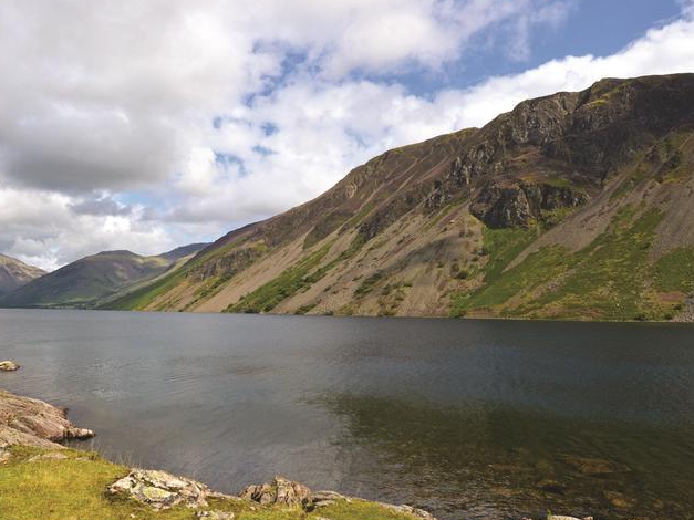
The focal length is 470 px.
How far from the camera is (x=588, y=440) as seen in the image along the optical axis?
136 feet

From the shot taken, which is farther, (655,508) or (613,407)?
(613,407)

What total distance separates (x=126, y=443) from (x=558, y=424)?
39.5m

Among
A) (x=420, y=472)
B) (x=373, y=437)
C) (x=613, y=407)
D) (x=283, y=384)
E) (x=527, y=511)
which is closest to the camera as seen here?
(x=527, y=511)

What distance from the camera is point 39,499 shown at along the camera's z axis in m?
15.4

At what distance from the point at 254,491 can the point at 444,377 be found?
4863 cm

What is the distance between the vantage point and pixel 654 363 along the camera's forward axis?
253ft

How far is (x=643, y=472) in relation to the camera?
34.9 m

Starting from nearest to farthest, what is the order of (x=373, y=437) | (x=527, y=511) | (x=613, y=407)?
1. (x=527, y=511)
2. (x=373, y=437)
3. (x=613, y=407)

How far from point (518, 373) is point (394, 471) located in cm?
4270

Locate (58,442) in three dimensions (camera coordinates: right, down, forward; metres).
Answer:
(-24.52, 15.58, 36.02)

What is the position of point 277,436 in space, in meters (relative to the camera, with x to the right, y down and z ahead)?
(-6.56, 16.20, 41.05)

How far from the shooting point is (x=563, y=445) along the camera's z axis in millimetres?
40255

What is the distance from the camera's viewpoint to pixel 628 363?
77553 millimetres

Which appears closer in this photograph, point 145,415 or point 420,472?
point 420,472

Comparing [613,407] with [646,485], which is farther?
[613,407]

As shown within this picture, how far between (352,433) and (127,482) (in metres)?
27.8

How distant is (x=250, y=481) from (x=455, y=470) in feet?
48.1

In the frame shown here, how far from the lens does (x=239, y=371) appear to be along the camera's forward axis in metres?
75.1

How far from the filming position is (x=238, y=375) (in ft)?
232

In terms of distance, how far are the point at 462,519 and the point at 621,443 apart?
847 inches

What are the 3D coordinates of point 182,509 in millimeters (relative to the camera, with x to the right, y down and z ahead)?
(-6210, 9384, 16353)

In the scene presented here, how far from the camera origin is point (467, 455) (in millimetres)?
37313
